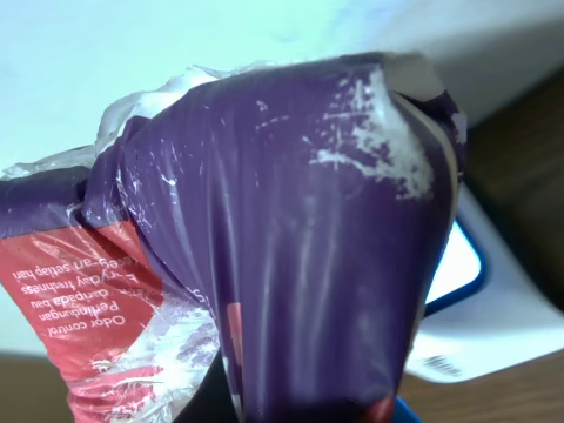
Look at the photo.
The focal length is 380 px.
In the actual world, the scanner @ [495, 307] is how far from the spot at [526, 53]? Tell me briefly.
Roughly 16.2cm in a straight line.
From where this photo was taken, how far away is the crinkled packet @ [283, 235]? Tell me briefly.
Its depth is about 6.1cm.
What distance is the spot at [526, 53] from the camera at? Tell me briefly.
The spot at [526, 53] sits about 23.4cm away.
